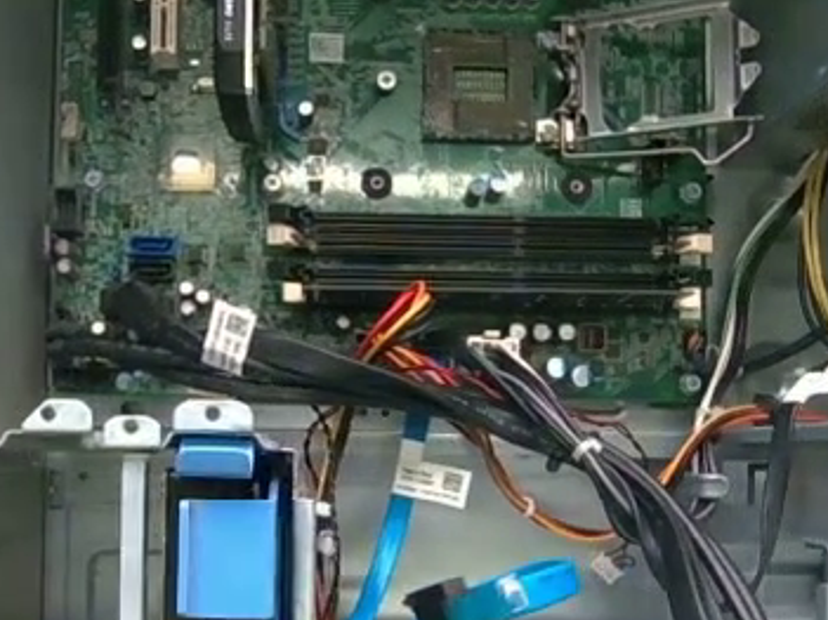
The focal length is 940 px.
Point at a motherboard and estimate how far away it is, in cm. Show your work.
Location: (357, 76)
Edges: (60, 110), (715, 134)
Size in the image = sqrt((715 - 60)^2 + (134 - 110)^2) = 655 px
Physical size ≈ 23.8 cm
Depth = focal length * physical size / size in the image = 940 * 23.8 / 655 = 34.2 cm
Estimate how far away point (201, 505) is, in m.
0.206
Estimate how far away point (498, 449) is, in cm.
35.5
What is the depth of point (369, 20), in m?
0.350
